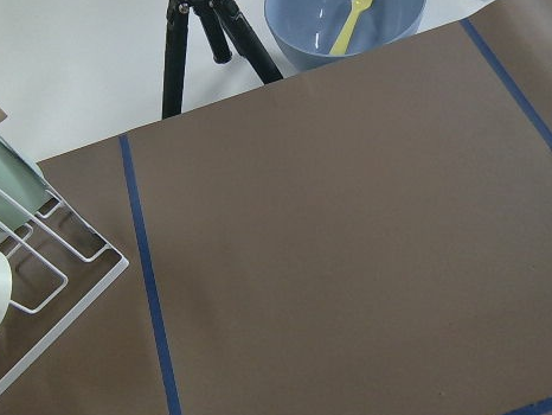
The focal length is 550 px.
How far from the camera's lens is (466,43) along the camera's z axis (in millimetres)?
596

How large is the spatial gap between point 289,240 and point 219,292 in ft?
0.261

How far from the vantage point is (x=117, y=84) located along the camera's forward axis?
79.5cm

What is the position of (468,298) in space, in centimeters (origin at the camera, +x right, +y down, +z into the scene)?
(16.1, 7.6, 45.5)

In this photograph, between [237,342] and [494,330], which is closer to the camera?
[494,330]

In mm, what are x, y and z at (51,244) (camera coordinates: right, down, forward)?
(-220, 37, 545)

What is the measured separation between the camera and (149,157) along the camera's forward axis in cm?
58.5

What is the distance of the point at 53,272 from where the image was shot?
1.734 feet

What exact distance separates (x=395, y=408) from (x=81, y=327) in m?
0.283

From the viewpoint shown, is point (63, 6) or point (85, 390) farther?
point (63, 6)

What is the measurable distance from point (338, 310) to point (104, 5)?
0.673 metres

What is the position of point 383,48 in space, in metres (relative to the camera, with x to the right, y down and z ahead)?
(0.118, -0.175, 0.610)

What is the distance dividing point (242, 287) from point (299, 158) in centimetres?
14.6

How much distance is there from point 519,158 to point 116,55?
58.7 centimetres

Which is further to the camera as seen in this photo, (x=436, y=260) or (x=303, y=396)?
(x=436, y=260)

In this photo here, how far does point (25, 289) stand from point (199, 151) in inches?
8.47

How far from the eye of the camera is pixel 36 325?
1.652 ft

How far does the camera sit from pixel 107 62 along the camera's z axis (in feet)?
2.702

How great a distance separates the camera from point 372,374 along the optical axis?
1.432ft

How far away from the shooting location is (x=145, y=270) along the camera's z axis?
1.696 ft

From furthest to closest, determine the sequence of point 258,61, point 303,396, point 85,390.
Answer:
point 258,61 → point 85,390 → point 303,396

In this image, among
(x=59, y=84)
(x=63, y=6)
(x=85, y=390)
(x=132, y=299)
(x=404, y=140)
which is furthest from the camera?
(x=63, y=6)

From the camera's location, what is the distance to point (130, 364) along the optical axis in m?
0.472
